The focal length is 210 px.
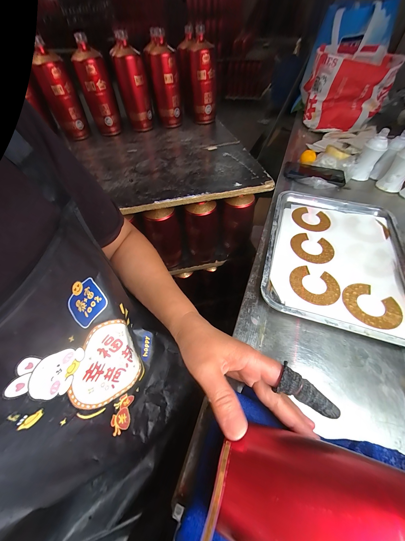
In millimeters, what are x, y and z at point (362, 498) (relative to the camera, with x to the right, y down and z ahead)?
(108, 153, 139)

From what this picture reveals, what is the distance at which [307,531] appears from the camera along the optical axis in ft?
0.444

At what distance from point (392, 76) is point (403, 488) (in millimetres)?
1083

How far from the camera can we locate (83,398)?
0.640 ft

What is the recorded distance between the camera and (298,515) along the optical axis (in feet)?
0.461

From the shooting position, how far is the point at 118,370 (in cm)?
22.3

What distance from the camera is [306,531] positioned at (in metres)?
0.136

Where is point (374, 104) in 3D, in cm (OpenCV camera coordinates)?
(61.6, -59.5, 73.8)

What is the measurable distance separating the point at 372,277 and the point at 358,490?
33.9 centimetres

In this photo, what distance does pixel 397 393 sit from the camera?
0.271 metres

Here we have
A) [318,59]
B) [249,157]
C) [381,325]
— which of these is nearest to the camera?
[381,325]

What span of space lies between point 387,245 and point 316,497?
46.3 centimetres

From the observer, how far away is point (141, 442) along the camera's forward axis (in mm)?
224

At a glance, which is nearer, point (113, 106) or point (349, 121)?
point (113, 106)

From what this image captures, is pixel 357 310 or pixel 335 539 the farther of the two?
pixel 357 310

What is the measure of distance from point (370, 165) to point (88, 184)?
71.9 centimetres

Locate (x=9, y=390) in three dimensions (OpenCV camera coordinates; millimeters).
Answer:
(-131, 81, 140)

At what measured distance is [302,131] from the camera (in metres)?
0.883

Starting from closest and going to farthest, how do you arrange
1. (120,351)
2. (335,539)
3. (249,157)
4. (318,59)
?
(335,539) → (120,351) → (249,157) → (318,59)

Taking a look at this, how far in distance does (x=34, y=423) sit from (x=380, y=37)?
1.448 metres

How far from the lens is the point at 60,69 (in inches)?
21.70

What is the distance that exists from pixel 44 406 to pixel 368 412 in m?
0.355

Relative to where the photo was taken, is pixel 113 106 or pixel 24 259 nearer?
pixel 24 259
